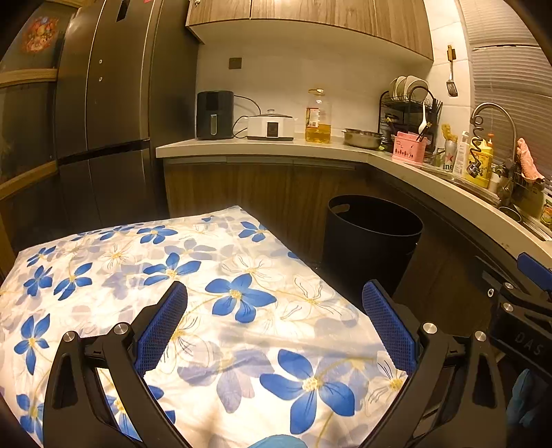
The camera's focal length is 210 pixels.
1. Find the distance between point (401,352) and the camera. Reply in plain English.
About 0.062 m from the camera.
2. Can you see whether point (265,347) or point (118,116) is farther from the camera? Reply in plain English.
The farther one is point (118,116).
3. Is point (188,142) farther from the camera than point (286,276), or is it the other way around? Reply in plain English.
Point (188,142) is further away.
4. Between point (252,59) and point (356,275), what's closest to the camera? Reply in plain English.
Point (356,275).
